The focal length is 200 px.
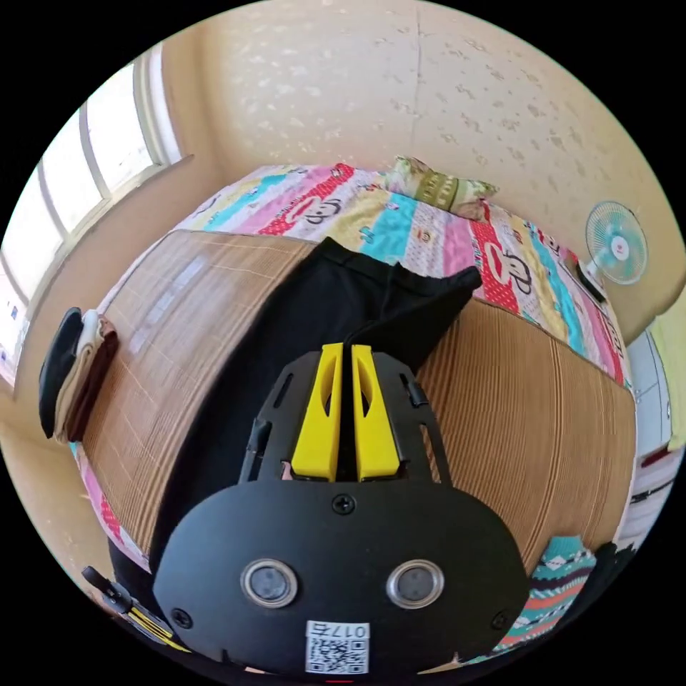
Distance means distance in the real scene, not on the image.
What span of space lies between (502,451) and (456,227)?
2.415ft

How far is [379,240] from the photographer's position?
1.758 ft

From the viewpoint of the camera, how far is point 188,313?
16.65 inches

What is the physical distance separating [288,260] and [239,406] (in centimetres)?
37.7

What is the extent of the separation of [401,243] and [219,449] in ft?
2.203

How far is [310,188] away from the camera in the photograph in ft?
2.393

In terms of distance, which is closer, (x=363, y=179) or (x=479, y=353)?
(x=479, y=353)

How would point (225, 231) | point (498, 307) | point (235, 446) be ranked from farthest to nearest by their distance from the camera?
point (225, 231)
point (498, 307)
point (235, 446)

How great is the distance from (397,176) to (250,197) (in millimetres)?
678

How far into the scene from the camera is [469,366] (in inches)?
14.00

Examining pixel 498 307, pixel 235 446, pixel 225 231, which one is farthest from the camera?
pixel 225 231

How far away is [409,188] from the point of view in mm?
668

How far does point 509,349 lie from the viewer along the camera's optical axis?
36.9 centimetres

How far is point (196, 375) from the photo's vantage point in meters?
0.349

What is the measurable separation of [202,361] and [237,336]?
0.307ft

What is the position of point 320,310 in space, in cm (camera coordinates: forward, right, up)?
(39.5, -4.0, 7.5)

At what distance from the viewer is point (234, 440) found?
0.965ft

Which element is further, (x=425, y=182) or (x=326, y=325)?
(x=425, y=182)

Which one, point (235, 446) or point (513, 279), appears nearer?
point (235, 446)

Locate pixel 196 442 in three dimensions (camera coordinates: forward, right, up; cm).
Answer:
(28.9, -26.3, -17.2)

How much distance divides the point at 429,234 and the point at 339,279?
40.0cm

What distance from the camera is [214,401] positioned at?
0.323m

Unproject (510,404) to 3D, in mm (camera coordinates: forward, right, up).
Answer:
(314, 346, -115)
